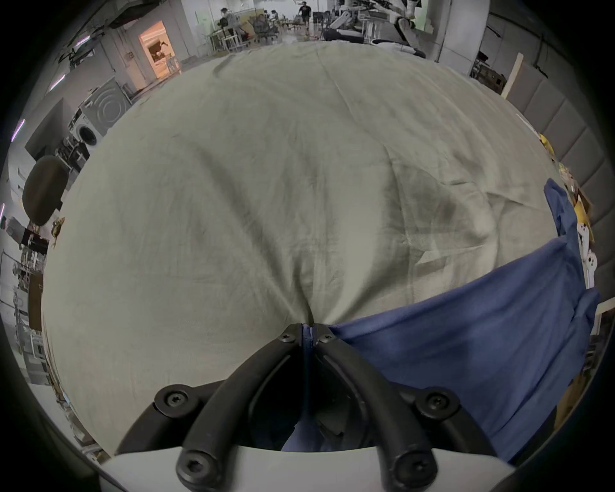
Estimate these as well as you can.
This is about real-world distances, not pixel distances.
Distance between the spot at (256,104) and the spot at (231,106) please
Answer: 37 mm.
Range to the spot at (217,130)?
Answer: 150 mm.
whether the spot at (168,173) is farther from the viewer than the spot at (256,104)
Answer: No.
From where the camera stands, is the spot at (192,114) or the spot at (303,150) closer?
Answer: The spot at (303,150).
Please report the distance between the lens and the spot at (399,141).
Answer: 131 mm.
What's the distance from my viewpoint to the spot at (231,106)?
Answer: 167 mm.
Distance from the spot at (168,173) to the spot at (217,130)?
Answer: 67 mm.
